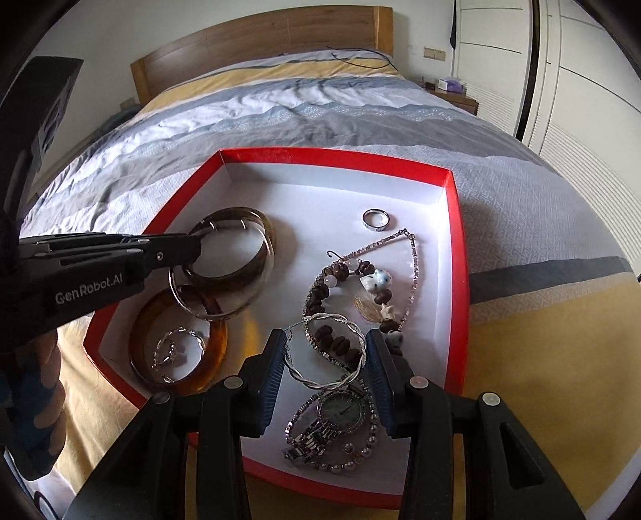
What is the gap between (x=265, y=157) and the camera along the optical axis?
7.71 inches

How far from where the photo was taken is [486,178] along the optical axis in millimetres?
209

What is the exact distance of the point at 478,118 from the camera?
0.395 meters

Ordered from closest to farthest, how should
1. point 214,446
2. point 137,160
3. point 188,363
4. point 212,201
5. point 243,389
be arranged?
point 214,446, point 243,389, point 188,363, point 212,201, point 137,160

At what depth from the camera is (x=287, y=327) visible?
5.37 inches

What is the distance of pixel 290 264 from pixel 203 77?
58.63 inches

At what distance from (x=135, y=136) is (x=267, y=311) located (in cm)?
93.9

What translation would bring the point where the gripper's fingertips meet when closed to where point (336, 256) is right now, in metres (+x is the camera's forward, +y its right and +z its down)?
(0.034, 0.005, -0.048)

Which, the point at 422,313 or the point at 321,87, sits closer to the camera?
the point at 422,313

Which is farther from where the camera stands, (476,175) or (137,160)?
(137,160)

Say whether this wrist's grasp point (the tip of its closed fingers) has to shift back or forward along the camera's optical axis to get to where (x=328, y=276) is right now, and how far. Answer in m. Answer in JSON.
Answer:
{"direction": "forward", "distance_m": 0.019}

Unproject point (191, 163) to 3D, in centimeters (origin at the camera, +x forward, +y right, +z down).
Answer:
(27.9, -18.6, -15.1)

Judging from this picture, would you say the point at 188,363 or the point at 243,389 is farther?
the point at 188,363

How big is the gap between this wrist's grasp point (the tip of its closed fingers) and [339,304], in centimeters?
2.3

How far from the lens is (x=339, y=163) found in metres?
0.183

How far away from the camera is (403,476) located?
0.083 meters

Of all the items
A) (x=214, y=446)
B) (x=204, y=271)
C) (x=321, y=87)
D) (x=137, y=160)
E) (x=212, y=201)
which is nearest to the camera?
(x=214, y=446)

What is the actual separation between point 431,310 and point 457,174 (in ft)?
0.526

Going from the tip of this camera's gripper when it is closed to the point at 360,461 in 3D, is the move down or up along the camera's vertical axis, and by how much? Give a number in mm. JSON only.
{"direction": "down", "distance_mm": 52}

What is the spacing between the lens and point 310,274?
0.156 meters

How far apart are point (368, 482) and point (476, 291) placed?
4.89 inches

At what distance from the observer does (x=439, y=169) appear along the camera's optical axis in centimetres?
15.9

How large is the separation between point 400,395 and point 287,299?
9.2 cm

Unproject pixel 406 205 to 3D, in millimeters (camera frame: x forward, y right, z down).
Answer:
(184, 63, -54)

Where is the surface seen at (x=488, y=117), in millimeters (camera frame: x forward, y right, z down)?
(1029, 981, -940)

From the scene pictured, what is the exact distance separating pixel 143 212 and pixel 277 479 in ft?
0.953

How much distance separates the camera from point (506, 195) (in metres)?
0.190
